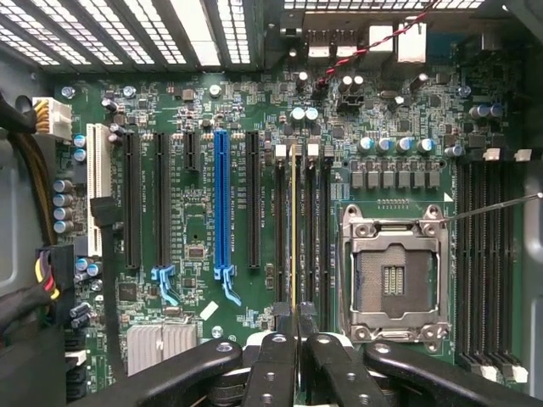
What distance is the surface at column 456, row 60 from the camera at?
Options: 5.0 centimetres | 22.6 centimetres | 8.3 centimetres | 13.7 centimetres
22.6 centimetres
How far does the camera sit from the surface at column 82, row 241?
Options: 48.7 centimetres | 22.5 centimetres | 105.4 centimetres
22.5 centimetres
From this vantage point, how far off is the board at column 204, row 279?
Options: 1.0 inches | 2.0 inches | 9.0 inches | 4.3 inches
9.0 inches
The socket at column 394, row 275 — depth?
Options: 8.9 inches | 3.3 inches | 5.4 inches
8.9 inches
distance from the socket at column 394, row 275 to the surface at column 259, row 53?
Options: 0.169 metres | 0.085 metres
0.169 metres
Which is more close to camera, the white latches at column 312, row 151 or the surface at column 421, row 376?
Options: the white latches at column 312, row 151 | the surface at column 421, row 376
the surface at column 421, row 376
